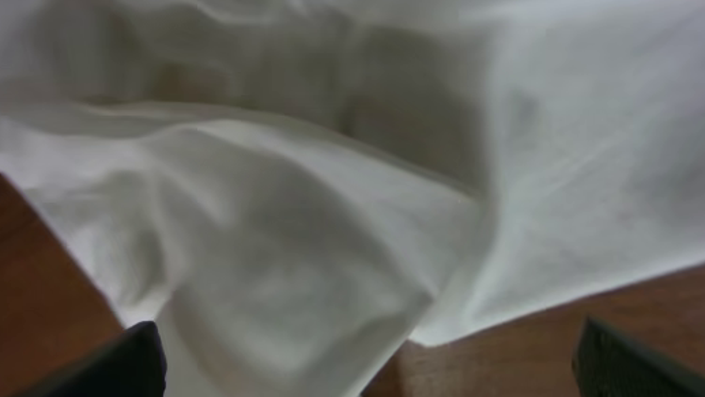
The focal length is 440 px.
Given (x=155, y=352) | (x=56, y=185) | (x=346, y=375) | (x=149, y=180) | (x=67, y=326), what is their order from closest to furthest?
(x=155, y=352), (x=346, y=375), (x=149, y=180), (x=56, y=185), (x=67, y=326)

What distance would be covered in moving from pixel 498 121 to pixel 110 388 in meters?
0.104

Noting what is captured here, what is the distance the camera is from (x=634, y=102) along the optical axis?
10.1 cm

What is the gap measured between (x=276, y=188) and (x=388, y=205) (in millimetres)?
36

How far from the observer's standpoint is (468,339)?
14.8 centimetres

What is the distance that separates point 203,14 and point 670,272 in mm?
147

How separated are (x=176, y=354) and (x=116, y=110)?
3.28 inches

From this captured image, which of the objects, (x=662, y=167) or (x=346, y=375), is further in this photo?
(x=346, y=375)

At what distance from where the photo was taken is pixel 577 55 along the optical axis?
0.102m

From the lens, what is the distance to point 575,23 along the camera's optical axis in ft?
0.326

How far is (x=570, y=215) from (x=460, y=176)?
3.2 cm

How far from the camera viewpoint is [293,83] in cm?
13.4

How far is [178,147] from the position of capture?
14.5 centimetres

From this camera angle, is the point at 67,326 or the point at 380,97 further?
the point at 67,326

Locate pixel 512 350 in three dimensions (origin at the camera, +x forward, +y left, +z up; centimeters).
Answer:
(14.3, -5.2, -4.9)

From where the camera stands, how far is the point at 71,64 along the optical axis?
12.7cm

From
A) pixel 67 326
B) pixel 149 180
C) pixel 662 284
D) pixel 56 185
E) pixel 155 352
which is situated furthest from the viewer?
pixel 67 326

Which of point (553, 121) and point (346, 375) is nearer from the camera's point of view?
point (553, 121)

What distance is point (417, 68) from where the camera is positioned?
0.118 meters

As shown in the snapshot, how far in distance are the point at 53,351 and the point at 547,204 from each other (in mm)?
289

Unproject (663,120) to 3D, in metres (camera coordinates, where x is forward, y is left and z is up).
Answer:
(0.100, -0.074, 0.019)

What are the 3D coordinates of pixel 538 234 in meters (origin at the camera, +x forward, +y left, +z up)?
(0.123, -0.053, -0.010)

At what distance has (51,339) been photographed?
0.264 meters
